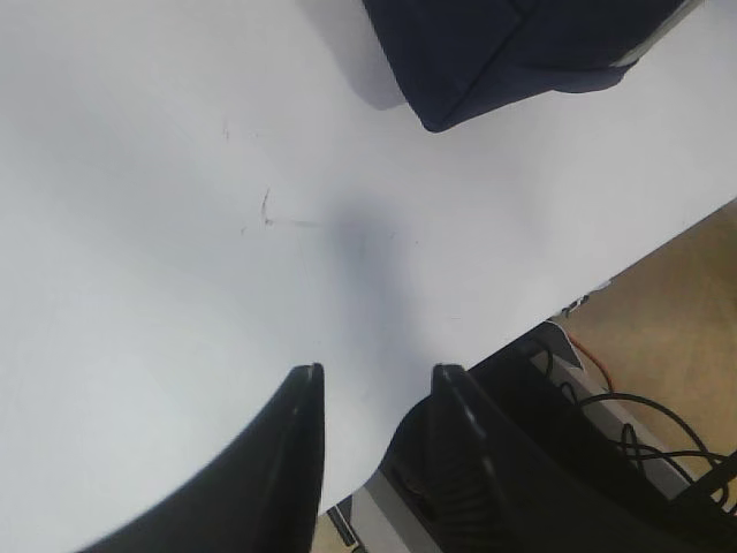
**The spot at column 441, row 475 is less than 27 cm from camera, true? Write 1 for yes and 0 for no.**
1

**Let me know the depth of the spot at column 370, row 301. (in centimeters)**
37.6 cm

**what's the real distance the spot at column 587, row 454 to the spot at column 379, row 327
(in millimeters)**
536 mm

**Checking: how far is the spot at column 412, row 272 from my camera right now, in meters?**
0.382 m

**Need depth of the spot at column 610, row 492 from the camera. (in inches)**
27.8 in

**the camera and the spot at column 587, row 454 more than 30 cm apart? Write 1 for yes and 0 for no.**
1

